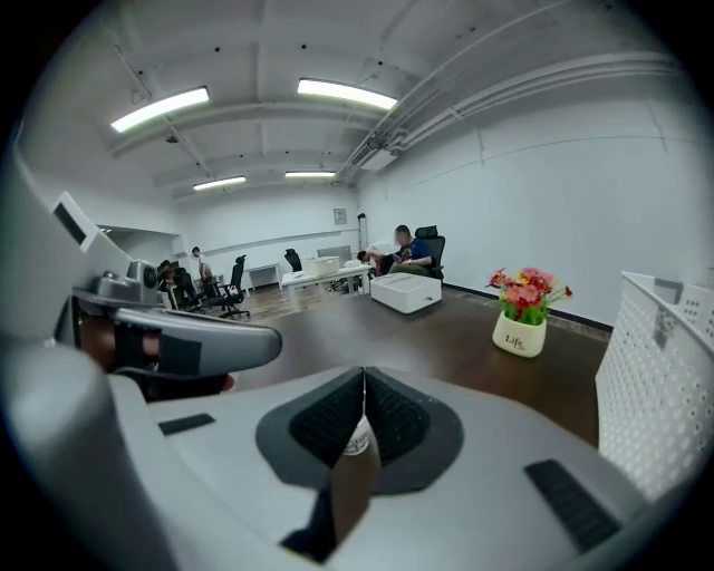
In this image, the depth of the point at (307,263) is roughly 1.62 m.
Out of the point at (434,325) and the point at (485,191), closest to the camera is the point at (434,325).
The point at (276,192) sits 4.37 m from the camera.
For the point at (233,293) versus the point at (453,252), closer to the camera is the point at (233,293).
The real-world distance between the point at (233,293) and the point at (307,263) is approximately 1.78 m.
